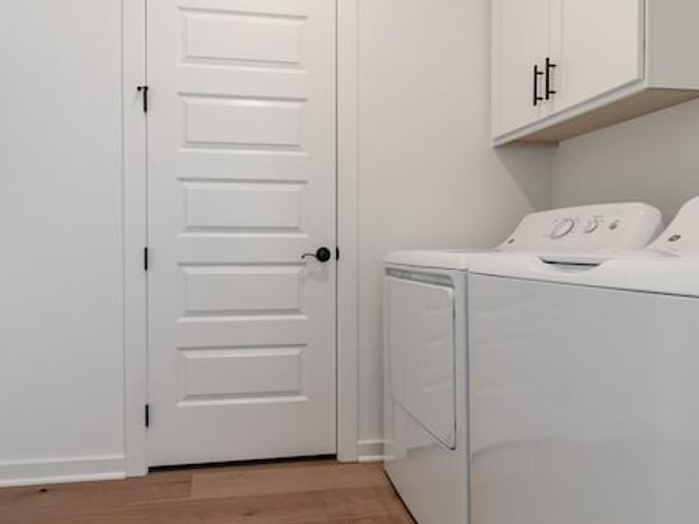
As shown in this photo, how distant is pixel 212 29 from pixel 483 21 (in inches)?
48.7

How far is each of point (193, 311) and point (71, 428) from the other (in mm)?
667

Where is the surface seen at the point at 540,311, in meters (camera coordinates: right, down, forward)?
(0.39, 0.10, 0.99)

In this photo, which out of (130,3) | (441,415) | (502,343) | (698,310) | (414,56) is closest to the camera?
(698,310)

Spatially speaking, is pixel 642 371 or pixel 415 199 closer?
pixel 642 371

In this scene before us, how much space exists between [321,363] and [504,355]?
1.00 metres

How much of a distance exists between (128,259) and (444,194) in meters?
1.42

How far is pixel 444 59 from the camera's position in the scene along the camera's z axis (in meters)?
2.06

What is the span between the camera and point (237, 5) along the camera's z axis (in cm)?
177

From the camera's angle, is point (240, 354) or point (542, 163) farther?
point (542, 163)

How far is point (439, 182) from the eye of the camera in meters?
2.08

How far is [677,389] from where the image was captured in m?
0.73

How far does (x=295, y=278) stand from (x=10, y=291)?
3.79ft

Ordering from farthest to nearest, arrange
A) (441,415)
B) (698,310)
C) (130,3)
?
1. (130,3)
2. (441,415)
3. (698,310)

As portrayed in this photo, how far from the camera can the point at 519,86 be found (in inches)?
74.4

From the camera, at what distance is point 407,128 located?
2027mm

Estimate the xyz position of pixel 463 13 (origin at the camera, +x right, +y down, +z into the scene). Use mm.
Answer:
(502, -1137, 2072)

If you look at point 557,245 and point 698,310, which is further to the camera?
point 557,245

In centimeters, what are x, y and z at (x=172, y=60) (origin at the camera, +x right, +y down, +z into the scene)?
(-74, -84, 171)

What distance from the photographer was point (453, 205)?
6.88 feet

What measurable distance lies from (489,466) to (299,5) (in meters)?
1.84

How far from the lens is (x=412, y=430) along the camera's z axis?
159 cm

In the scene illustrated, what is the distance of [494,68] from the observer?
6.74 feet
